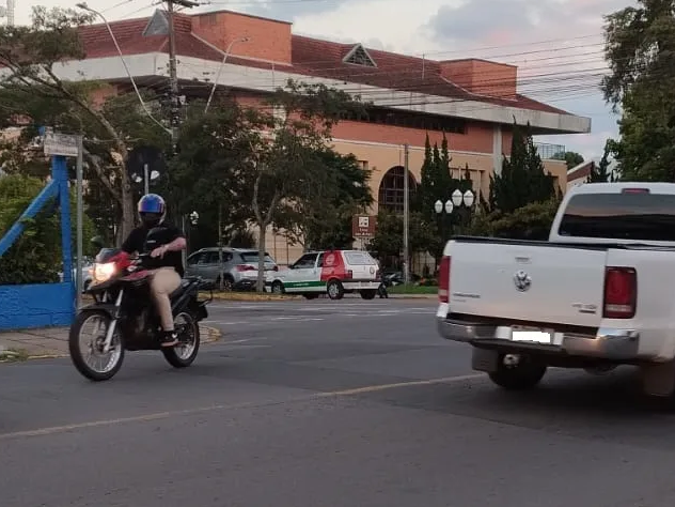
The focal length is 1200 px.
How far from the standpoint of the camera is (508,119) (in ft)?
243

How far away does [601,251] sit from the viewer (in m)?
9.40

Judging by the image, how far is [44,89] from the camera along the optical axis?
3952 centimetres

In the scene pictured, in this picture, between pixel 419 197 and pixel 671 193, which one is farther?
pixel 419 197

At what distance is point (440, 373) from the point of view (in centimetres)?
1253

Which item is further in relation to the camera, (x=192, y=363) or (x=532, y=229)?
(x=532, y=229)

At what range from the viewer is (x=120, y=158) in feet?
142

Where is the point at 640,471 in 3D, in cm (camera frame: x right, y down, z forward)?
(201, 144, 773)

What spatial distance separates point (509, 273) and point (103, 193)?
3849 centimetres

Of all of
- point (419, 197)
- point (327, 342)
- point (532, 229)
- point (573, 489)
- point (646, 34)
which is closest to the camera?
point (573, 489)

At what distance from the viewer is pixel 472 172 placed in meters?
71.4

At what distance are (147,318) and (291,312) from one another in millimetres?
14144

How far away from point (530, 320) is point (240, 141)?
3071 centimetres

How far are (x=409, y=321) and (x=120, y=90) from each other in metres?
39.6

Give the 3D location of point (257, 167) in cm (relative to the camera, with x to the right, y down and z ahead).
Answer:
(-256, -279, 4000)

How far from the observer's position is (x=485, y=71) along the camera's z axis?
248 feet

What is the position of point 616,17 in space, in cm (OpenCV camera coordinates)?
(932, -784, 3989)

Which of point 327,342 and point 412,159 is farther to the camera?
point 412,159

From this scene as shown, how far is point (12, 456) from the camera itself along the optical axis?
8.12m

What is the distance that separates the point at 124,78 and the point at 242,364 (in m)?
47.8

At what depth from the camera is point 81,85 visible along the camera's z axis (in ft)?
133

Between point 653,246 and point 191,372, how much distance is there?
4972mm

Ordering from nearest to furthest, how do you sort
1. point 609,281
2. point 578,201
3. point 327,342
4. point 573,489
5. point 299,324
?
1. point 573,489
2. point 609,281
3. point 578,201
4. point 327,342
5. point 299,324
